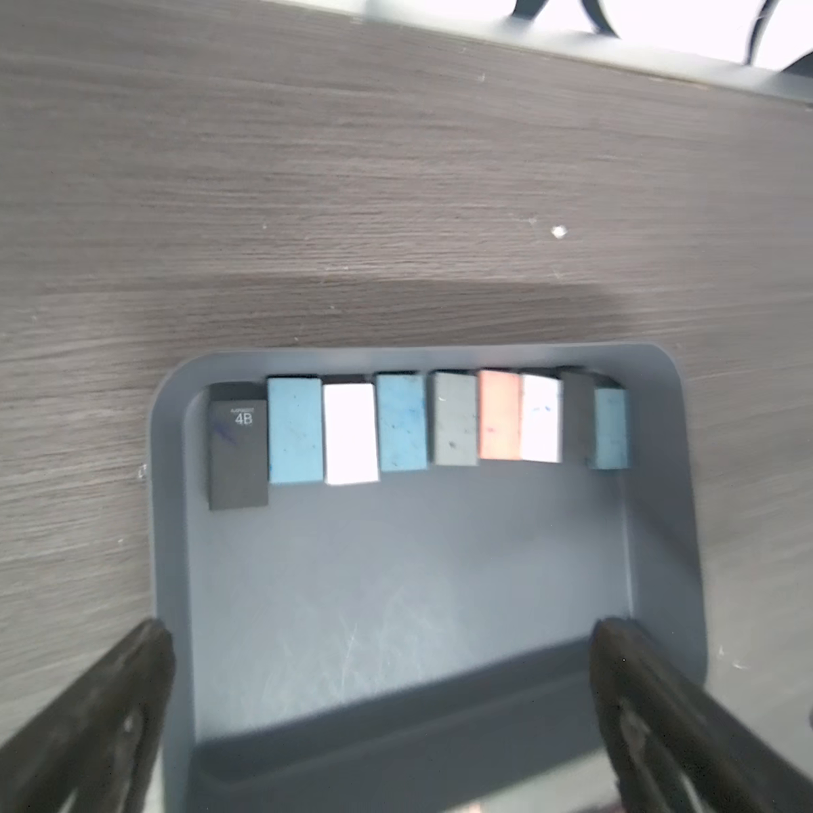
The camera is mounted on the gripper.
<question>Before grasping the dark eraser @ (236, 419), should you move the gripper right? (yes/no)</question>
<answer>No.</answer>
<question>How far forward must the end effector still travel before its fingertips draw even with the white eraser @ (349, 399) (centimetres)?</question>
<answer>About 12.8 cm.</answer>
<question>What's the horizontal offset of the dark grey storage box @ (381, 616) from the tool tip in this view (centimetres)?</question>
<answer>0.5 cm right.</answer>
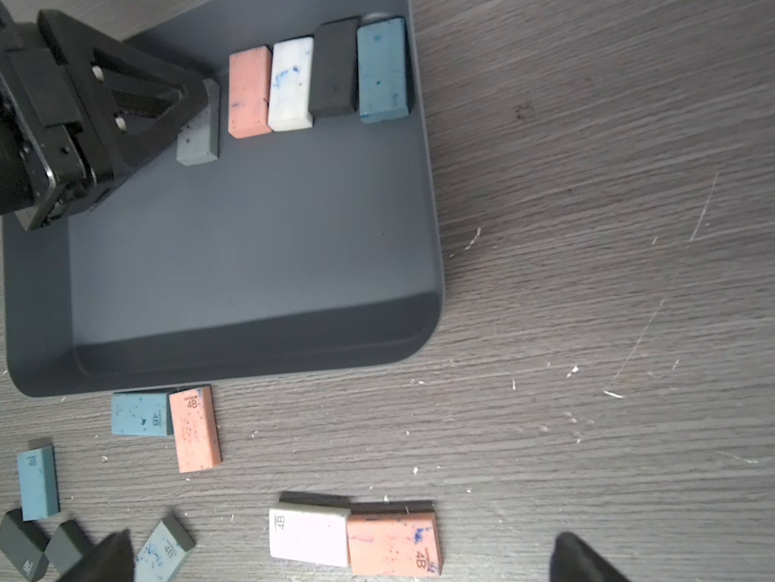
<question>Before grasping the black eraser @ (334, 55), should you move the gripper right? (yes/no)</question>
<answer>No.</answer>
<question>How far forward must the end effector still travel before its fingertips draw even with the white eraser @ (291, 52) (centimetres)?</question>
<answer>About 20.9 cm.</answer>
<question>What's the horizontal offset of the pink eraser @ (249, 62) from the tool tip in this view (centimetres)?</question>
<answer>6.2 cm left.</answer>
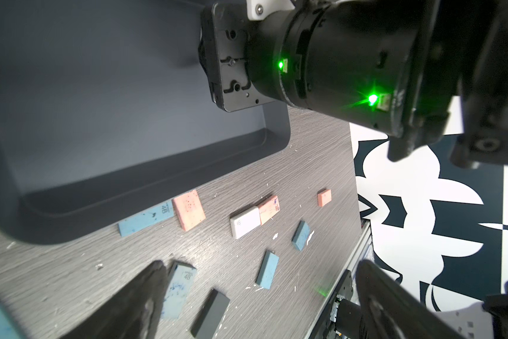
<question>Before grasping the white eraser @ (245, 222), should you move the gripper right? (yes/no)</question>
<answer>No.</answer>
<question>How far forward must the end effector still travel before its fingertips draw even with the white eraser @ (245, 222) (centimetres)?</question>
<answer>About 13.9 cm.</answer>
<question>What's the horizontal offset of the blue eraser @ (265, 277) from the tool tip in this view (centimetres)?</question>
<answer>1.2 cm right.</answer>
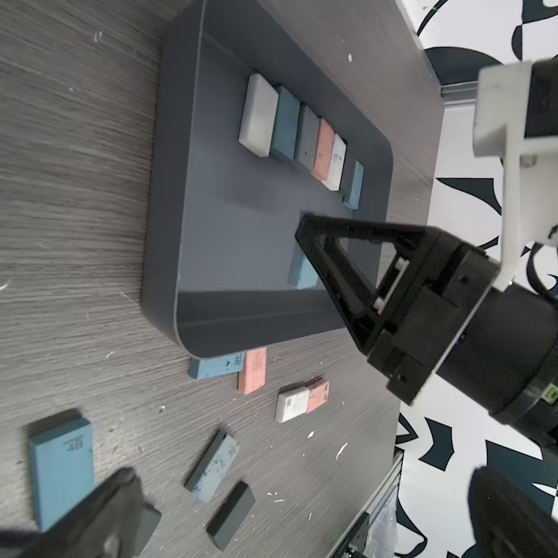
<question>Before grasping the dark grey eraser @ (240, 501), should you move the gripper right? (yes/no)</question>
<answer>No.</answer>
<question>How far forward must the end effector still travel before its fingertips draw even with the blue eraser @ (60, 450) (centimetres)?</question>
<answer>About 5.4 cm.</answer>
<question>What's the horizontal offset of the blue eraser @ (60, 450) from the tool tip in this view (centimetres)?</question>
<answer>11.6 cm left.</answer>
